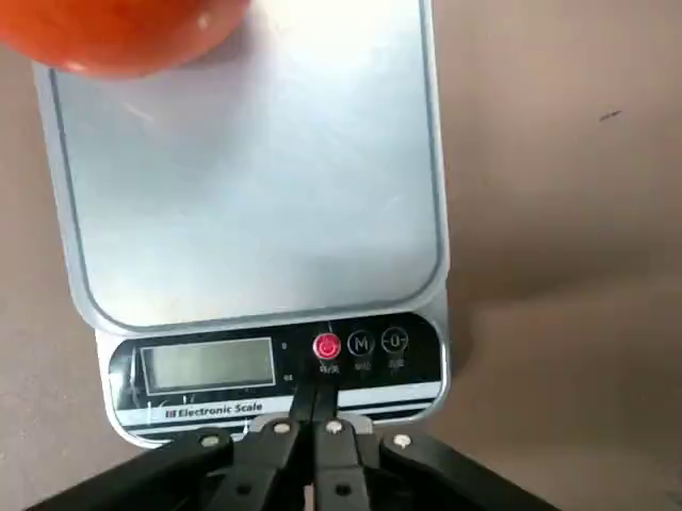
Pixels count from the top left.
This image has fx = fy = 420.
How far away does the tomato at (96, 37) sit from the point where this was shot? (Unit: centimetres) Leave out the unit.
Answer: 10
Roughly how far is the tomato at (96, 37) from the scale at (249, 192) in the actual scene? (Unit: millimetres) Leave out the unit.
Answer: 67
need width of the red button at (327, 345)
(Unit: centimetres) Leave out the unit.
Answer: 1
